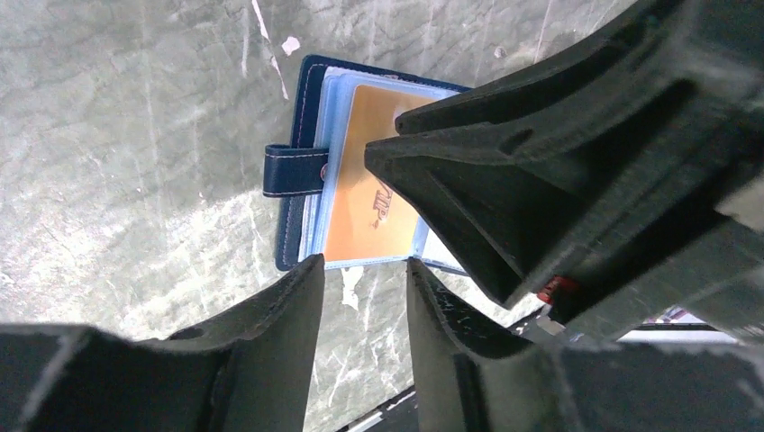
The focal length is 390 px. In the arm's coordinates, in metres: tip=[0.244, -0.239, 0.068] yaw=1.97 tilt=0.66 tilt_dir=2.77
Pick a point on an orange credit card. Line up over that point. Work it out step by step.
Orange credit card: pixel (372, 220)
Spot straight below the gripper: (324, 221)
Error right in the image: about 0.025 m
Error up in the image: about -0.005 m
Image right, in the arm's axes = (cos(yaw), sin(yaw)) = (cos(1.97), sin(1.97)) = (-0.389, 0.921)
Image up, in the arm's axes = (-sin(yaw), cos(yaw)) = (-0.921, -0.389)
Move = error right * image right + error up * image up = 0.025 * (-0.389, 0.921) + (-0.005) * (-0.921, -0.389) = (-0.005, 0.025) m
Goal = tip + move = (0.244, -0.239) + (-0.005, 0.025) = (0.239, -0.214) m
Distance to move = sqrt((-0.005)^2 + 0.025^2) = 0.025 m
Lined up before moving (within 0.02 m)? 0.025 >= 0.02, so no
